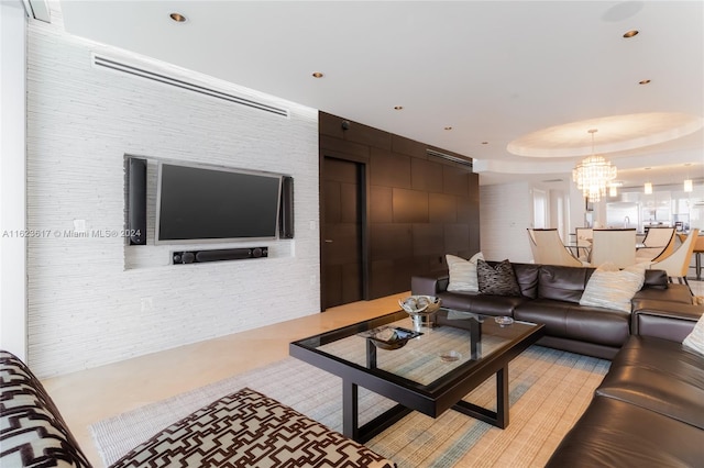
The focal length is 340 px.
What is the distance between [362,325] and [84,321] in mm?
2432

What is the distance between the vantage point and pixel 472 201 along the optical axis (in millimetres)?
7898

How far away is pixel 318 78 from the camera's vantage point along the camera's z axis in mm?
3676

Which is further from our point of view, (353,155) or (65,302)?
(353,155)

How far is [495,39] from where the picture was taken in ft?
9.57

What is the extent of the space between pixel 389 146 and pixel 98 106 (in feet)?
13.3

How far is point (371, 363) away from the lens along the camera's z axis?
1.88 metres

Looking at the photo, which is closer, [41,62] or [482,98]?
[41,62]

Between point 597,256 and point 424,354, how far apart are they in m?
4.91

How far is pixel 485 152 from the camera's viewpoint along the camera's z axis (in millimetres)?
7199

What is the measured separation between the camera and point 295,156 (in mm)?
4504

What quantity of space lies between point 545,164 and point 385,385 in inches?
330

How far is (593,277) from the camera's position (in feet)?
10.7

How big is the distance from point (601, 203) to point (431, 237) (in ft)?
25.3

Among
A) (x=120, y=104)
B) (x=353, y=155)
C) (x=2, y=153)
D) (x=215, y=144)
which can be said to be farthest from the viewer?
(x=353, y=155)

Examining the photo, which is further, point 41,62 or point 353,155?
point 353,155

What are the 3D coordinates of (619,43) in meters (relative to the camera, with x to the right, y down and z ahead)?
(2.36, -1.68, 2.99)

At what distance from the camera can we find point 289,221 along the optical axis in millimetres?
4375

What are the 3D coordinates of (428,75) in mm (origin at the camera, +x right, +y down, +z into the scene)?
(816, -1697, 3615)

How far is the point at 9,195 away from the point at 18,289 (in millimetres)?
714

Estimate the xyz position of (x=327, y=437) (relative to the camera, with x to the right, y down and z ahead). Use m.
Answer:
(-0.09, 0.78, 1.29)

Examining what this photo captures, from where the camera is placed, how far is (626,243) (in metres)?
5.12

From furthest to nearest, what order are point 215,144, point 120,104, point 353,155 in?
point 353,155 > point 215,144 > point 120,104
